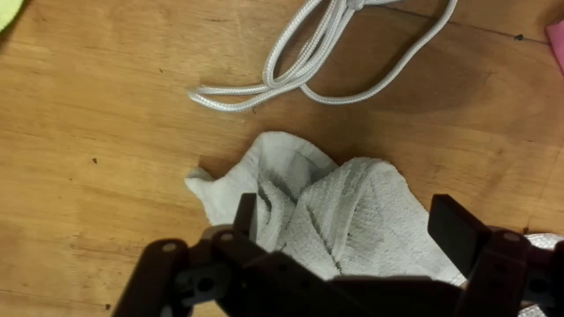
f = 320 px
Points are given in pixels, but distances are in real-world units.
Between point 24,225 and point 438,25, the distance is 39.0 cm.
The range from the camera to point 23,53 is 25.1 cm.
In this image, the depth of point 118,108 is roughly 26.4 cm.
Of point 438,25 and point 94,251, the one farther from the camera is point 94,251.
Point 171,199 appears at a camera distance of 28.7 cm.
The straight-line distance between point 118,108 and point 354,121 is 19.4 cm.
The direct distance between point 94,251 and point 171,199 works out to 9.2 cm.
